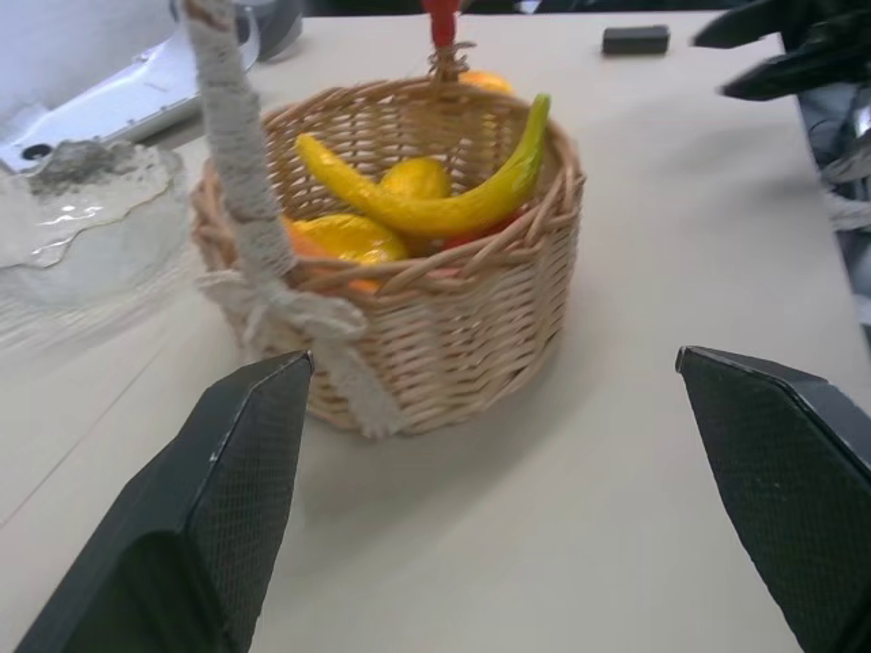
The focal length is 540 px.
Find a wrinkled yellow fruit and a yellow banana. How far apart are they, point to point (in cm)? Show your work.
Wrinkled yellow fruit: pixel (422, 177), depth: about 33.4 cm
Yellow banana: pixel (477, 210), depth: about 27.5 cm
Difference in the image plane: about 4.4 cm
Depth difference = 33.4 - 27.5 = 5.9 cm
Distance = sqrt(difference in the image plane^2 + depth difference^2) = sqrt(4.4^2 + 5.9^2) = 7.4 cm
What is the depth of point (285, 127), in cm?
30.2
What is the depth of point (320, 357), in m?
0.21
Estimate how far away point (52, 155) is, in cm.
43.2
